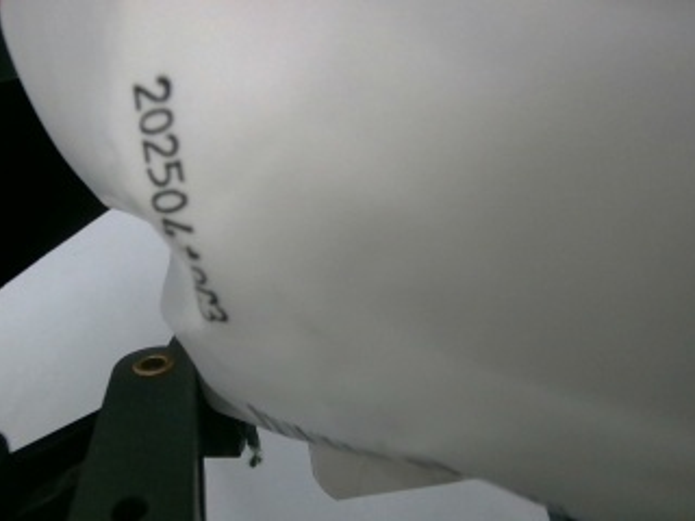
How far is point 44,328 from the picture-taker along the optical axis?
28.7 cm

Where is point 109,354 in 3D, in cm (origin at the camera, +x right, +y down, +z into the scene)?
(-12.9, 5.1, 24.6)

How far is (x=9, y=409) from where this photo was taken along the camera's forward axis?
0.801ft

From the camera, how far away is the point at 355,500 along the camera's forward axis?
0.498 feet

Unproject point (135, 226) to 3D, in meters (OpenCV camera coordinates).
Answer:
(-0.158, -0.025, 0.341)

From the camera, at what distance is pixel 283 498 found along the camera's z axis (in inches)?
6.32

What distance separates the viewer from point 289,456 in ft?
0.558

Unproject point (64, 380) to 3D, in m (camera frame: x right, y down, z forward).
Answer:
(-0.154, 0.066, 0.245)

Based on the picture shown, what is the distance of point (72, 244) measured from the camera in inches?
14.10

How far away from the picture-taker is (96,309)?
281 millimetres

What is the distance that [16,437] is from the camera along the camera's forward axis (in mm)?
227

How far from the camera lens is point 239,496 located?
16.6 cm
